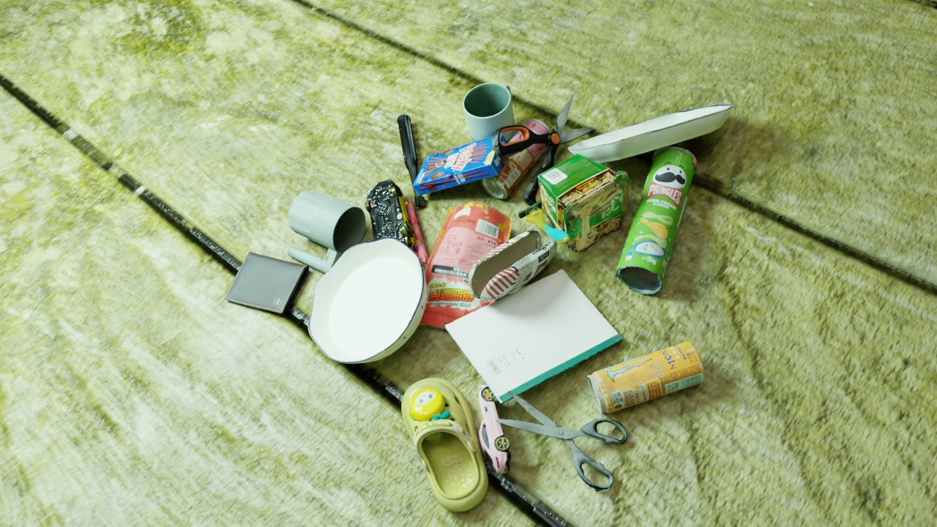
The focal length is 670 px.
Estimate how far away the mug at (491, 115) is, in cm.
117.4
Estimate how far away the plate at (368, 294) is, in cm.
102.0
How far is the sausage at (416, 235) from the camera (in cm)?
112.4
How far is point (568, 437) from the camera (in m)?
0.867
